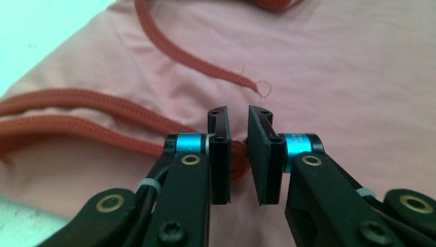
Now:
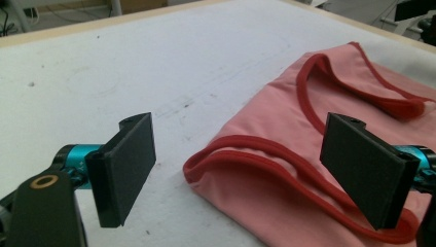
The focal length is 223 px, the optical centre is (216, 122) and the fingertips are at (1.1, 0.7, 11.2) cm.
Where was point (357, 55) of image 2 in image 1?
out of view
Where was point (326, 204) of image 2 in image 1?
[151, 147]
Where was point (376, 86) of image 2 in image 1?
out of view
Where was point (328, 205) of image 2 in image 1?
[154, 148]
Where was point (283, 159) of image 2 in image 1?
[87, 107]
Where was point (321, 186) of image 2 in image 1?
[148, 126]
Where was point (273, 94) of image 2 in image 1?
[102, 21]
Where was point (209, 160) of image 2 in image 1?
out of view
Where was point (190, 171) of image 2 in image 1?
out of view
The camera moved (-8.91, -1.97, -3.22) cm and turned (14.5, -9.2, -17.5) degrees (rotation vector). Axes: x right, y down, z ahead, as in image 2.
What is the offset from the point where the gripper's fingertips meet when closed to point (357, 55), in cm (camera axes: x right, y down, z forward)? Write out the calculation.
Same point in image 1: out of view, so can't triangulate
Estimated depth ≈ 28.4 cm
Right of the camera ≈ 18.0 cm
Down from the camera ≈ -8.7 cm
Offset = (right, down, depth) − fingertips = (18.0, -8.7, 28.4) − (1.1, 0.7, 11.2) = (16.9, -9.4, 17.2) cm
Between the fingers? no
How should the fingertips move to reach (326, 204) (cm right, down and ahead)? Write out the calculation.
Same point in image 1: (151, 147)
Lens distortion: small
Corrected for the turn = (151, 147) rotated by (-14.5, 9.2, 17.5) degrees = (173, 188)
Disparity in x = 173 − 326 = -153 px
Pixels from centre = 173 − 216 = -43 px
Depth = (focal length × move right − pixels from centre × move ahead) / disparity = (223 × (-8.91) − (-43) × (-3.22)) / (-153) = (-1986.93 − 138.46) / (-153) = -2125.39 / (-153) = 13.9 cm
Right of the camera = (x − centre x) × depth / focal length = (326 − 216) × 13.9 / 223 = 6.9 cm
Down from the camera = (y − centre y) × depth / focal length = (204 − 122) × 13.9 / 223 = 5.1 cm
Offset = (right, down, depth) − fingertips = (6.9, 5.1, 13.9) − (1.1, 0.7, 11.2) = (5.8, 4.4, 2.7) cm
Between the fingers? no
